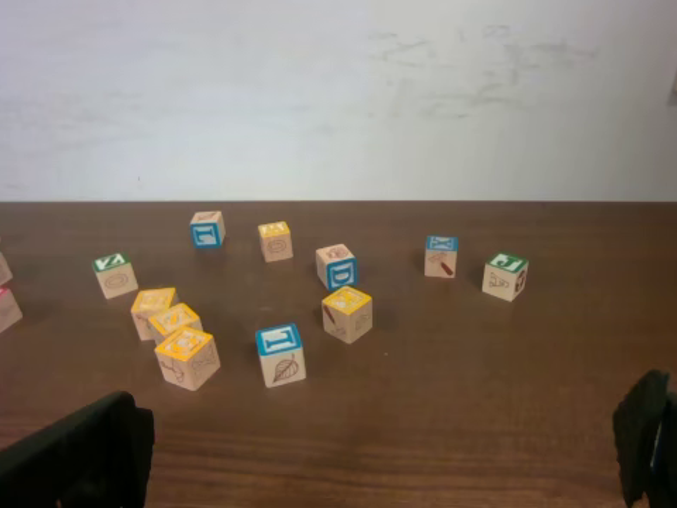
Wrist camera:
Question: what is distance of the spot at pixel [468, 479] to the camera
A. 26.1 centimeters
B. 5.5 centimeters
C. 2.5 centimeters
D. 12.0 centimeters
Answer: A

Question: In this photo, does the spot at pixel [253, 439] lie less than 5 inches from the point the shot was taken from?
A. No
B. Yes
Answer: A

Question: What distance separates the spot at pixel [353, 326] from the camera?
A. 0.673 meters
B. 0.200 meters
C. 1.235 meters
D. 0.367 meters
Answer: D

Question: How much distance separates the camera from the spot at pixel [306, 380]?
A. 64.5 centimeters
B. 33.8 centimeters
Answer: B

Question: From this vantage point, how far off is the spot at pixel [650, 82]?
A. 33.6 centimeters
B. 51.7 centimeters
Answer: B

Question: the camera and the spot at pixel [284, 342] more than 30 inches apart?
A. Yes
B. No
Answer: B

